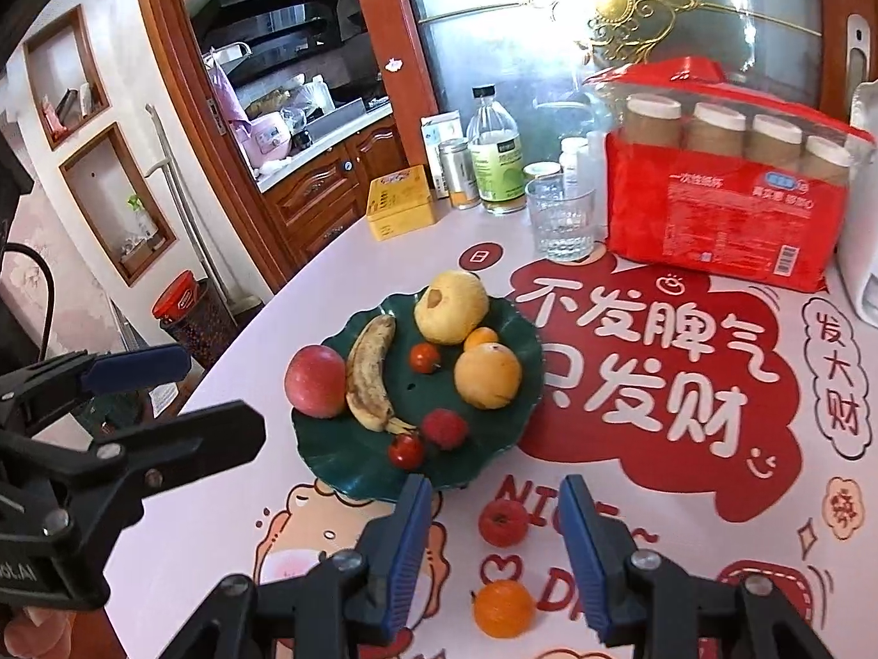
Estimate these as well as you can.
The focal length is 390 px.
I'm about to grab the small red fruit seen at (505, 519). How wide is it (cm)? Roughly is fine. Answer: 3 cm
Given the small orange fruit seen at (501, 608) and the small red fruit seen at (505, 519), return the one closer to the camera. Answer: the small orange fruit
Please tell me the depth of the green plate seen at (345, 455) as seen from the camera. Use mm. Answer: 319 mm
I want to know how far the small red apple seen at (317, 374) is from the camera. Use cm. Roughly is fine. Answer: 31 cm
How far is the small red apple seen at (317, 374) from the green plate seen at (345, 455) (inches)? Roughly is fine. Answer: 3 in
